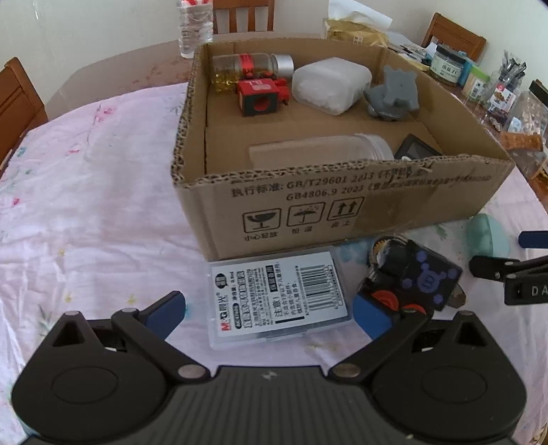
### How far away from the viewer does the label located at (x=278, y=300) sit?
It's about 149 millimetres away.

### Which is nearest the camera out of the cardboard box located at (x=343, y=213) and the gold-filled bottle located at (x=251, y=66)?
I'd say the cardboard box.

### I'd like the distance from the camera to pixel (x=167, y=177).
That's 213 millimetres.

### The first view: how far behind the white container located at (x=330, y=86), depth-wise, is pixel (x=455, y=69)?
Depth difference is 150 millimetres.

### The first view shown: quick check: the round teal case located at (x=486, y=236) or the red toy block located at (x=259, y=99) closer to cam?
The round teal case, I think.

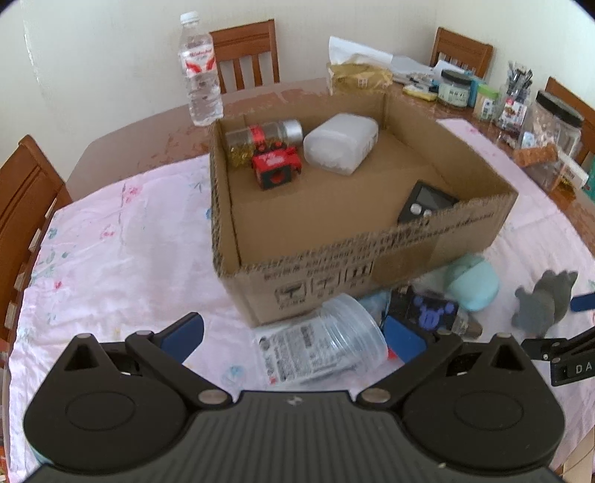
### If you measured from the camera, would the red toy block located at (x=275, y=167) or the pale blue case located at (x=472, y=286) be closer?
Should be the pale blue case.

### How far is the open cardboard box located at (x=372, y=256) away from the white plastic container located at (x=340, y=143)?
158 millimetres

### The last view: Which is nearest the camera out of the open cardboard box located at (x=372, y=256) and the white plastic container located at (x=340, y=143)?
The open cardboard box is closer to the camera.

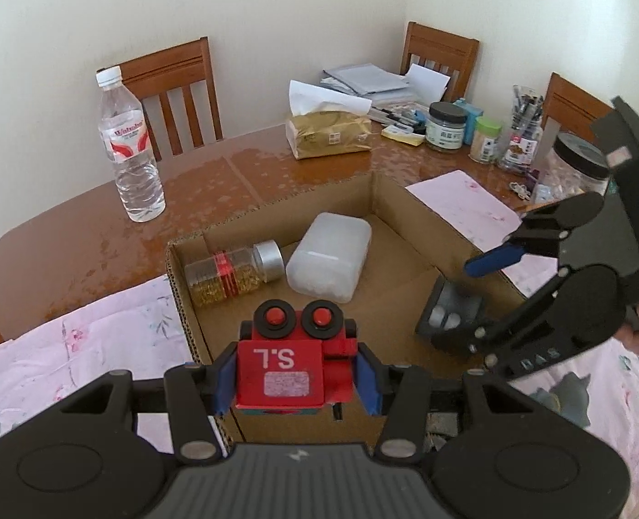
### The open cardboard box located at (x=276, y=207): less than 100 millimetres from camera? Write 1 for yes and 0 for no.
0

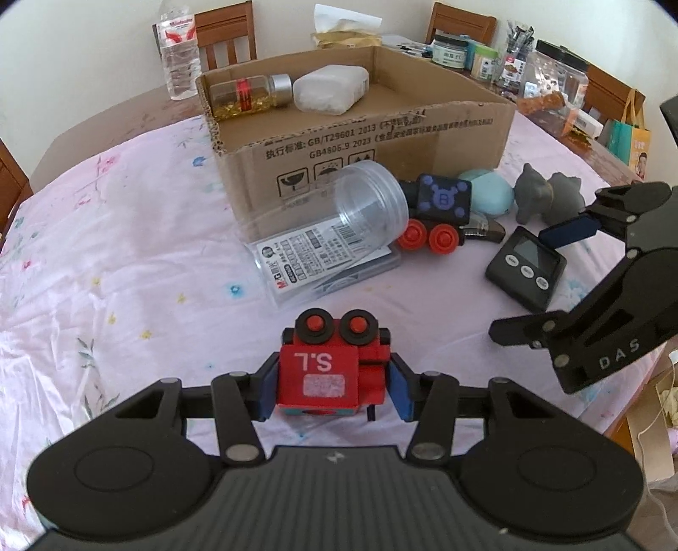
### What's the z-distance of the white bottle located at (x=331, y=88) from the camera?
It's about 290 millimetres away.

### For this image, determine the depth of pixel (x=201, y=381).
Maybe 157 millimetres.

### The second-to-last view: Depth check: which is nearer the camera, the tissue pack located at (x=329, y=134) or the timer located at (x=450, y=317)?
The timer.

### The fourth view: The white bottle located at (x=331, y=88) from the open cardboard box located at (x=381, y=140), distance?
My estimate is 156 millimetres.

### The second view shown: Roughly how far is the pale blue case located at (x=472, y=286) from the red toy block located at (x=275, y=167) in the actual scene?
About 220 millimetres apart.

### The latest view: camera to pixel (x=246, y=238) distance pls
About 206 millimetres from the camera.

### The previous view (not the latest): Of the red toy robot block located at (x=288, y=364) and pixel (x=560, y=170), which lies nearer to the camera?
The red toy robot block located at (x=288, y=364) is the nearer one.

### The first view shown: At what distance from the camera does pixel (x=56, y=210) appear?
I'd say 185 millimetres.

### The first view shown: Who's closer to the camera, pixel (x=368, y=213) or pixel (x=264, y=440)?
Pixel (x=264, y=440) is closer.

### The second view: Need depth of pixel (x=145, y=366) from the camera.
About 72 millimetres.

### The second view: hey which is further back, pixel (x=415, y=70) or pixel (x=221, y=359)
The farther one is pixel (x=415, y=70).

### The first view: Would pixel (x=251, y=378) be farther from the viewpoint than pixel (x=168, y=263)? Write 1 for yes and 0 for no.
0

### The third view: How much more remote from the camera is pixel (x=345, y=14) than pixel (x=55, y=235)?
729 millimetres more distance.

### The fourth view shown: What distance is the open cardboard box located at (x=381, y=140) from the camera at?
190 millimetres or so.

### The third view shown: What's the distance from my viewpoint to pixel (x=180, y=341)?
It's 305 millimetres away.

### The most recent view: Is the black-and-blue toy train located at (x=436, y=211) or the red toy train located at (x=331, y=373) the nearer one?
The red toy train is closer to the camera.

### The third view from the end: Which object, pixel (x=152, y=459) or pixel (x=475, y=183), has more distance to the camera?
I'd go with pixel (x=475, y=183).

